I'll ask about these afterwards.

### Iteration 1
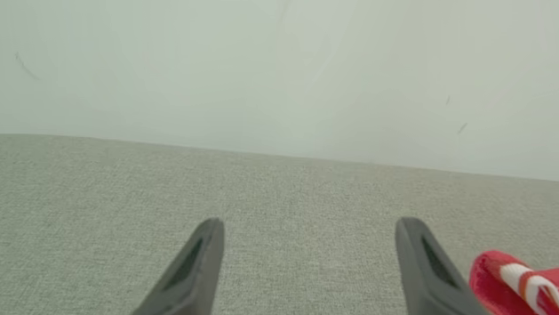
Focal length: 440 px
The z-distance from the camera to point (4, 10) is 48.8 cm.
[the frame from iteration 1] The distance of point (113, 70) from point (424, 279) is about 50.3 cm.
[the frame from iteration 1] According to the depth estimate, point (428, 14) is 50.1 cm from the camera.

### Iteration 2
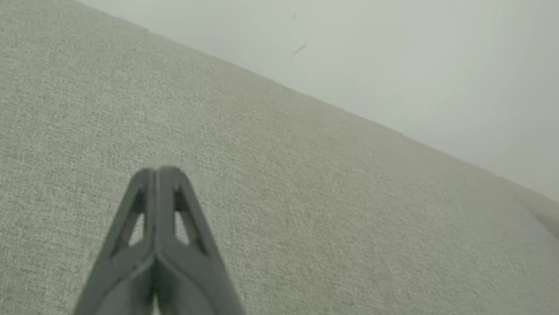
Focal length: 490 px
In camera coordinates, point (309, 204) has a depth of 31.0 cm.
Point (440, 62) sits 70.0 cm from the camera.
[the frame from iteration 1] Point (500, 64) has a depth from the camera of 52.6 cm.
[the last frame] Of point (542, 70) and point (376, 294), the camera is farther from point (542, 70).
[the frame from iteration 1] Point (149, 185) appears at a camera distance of 32.9 cm.
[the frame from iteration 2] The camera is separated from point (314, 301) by 25.1 cm.
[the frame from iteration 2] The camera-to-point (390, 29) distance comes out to 65.1 cm.
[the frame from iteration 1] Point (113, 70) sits 51.6 cm from the camera.
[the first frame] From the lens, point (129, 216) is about 29.0 cm away.
